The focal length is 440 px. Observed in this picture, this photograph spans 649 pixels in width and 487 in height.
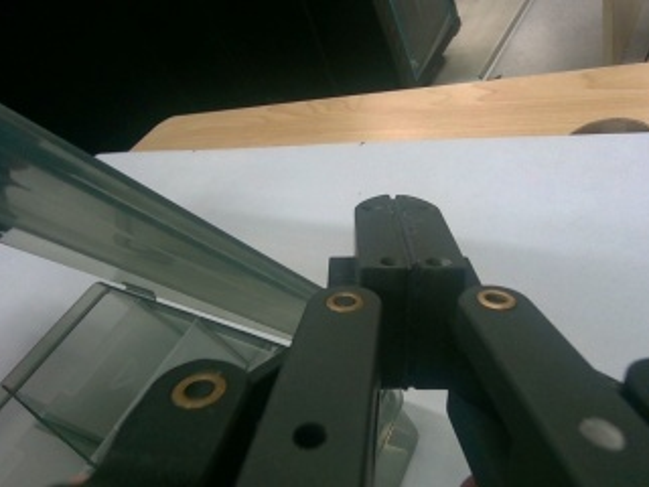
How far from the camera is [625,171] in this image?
197 mm

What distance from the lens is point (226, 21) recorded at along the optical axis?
1.091 m

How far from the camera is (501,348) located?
0.061 metres

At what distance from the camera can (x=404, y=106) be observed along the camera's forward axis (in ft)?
1.210

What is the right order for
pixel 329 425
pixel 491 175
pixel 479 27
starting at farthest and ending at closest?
pixel 479 27 → pixel 491 175 → pixel 329 425

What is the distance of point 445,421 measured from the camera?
0.527 ft

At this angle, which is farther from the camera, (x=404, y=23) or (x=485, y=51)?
(x=485, y=51)

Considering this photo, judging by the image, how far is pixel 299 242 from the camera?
10.66 inches

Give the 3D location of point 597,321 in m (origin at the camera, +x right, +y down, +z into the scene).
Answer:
(0.103, 0.030, 0.158)

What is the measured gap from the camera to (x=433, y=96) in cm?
36.1

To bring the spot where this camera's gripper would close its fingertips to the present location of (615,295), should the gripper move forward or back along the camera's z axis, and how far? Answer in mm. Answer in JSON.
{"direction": "forward", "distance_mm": 50}

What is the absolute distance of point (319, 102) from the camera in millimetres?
448

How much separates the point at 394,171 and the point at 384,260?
0.201 m

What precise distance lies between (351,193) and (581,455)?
243mm

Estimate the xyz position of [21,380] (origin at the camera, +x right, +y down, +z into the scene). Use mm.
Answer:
(-146, 66, 226)

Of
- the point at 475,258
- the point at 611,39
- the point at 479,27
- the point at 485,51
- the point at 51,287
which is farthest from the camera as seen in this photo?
the point at 479,27

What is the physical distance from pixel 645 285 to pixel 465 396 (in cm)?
12.8

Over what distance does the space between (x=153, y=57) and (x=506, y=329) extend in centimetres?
108.0

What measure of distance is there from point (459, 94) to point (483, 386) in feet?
1.070

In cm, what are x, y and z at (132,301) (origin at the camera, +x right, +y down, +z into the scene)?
(-9.5, 2.9, 22.9)

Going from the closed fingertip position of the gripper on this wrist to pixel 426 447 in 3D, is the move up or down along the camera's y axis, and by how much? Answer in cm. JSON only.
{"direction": "down", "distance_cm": 6.8}

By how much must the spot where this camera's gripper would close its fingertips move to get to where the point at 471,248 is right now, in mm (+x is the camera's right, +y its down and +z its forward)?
(53, -4, 98)

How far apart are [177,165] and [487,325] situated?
412mm

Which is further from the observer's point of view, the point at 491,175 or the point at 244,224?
the point at 244,224

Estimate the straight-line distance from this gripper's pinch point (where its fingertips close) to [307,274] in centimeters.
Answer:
14.0

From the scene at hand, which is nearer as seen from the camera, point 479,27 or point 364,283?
point 364,283

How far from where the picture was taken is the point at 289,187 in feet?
1.045
